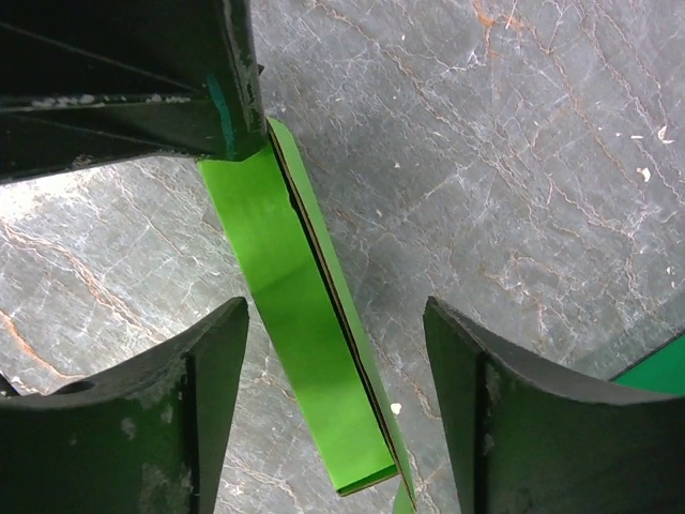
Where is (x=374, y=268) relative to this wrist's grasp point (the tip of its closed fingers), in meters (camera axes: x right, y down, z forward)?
(0.020, -0.013, 0.075)

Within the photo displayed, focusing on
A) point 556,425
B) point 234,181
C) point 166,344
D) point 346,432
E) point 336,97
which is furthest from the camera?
point 336,97

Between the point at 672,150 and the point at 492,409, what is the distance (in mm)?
251

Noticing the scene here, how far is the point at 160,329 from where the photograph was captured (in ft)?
0.682

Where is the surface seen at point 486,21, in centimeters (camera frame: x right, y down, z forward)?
(7.5, -12.2, 21.4)

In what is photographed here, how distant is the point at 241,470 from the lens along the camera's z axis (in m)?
0.228

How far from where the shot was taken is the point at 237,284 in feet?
0.694

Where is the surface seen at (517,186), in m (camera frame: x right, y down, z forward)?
(0.099, -0.039, 0.232)

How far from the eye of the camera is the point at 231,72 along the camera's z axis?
76 millimetres

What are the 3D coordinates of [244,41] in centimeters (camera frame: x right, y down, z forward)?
(-1.6, -3.5, 6.8)

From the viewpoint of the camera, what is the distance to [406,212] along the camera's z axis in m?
0.223

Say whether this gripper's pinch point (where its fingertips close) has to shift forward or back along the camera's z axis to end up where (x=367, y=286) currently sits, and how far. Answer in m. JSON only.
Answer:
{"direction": "forward", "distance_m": 0.075}

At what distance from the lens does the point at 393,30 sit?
0.206 meters

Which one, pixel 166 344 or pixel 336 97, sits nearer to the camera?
pixel 166 344

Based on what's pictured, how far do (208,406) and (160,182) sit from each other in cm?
12.7

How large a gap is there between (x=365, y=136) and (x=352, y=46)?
0.043 metres

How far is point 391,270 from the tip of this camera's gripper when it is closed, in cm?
8.3

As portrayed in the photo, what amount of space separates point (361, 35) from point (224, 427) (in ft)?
0.603

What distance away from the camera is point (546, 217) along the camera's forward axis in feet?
0.784

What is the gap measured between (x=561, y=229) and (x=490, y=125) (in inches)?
2.95

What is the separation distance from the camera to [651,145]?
0.802 feet

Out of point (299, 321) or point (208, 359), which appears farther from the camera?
point (299, 321)

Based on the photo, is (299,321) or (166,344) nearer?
(166,344)

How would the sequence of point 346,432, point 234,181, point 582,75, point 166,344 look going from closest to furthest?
1. point 166,344
2. point 234,181
3. point 346,432
4. point 582,75

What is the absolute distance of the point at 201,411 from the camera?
0.102 meters

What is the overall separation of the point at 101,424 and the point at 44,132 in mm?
50

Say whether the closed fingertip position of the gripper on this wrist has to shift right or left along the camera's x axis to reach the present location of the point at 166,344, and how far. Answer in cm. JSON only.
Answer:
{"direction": "left", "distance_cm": 4.1}
